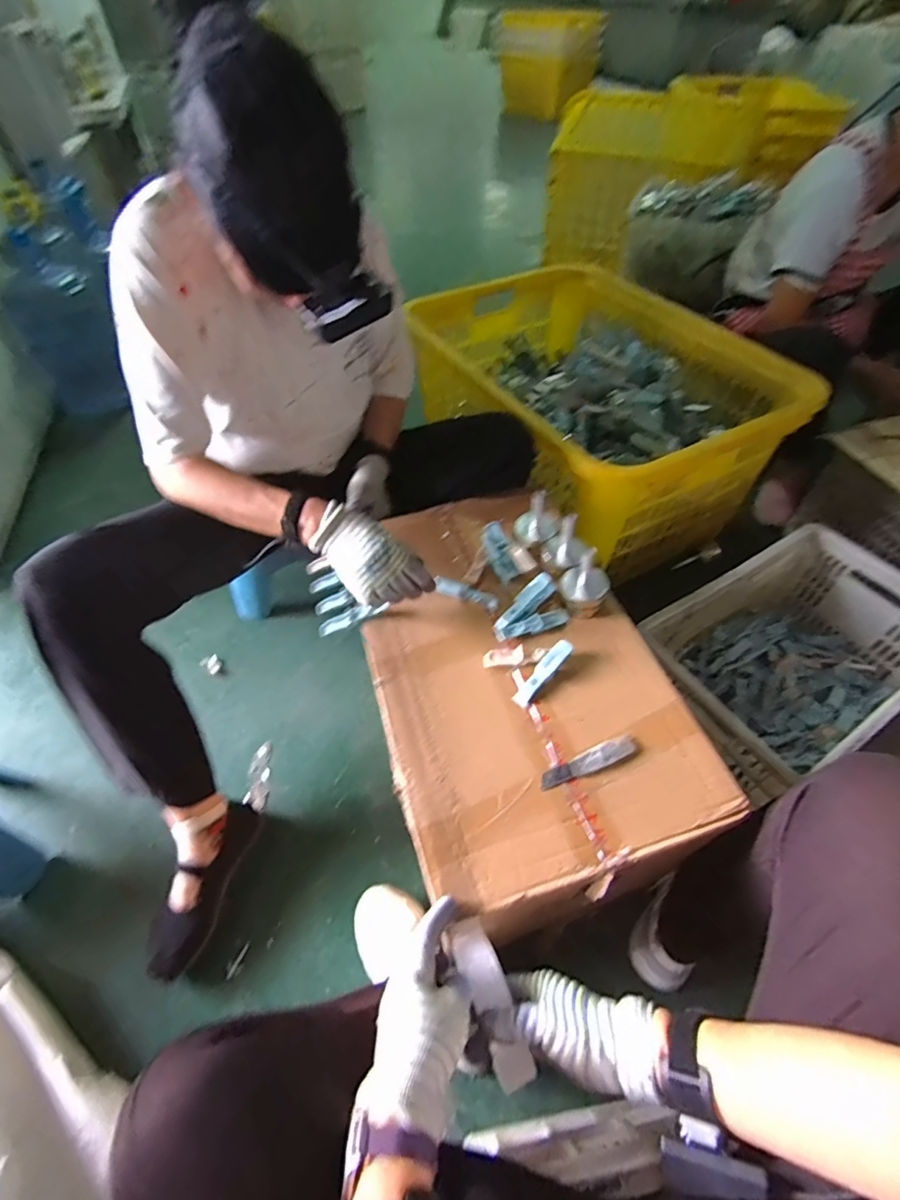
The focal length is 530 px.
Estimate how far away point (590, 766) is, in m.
0.610
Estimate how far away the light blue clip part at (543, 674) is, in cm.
68.8
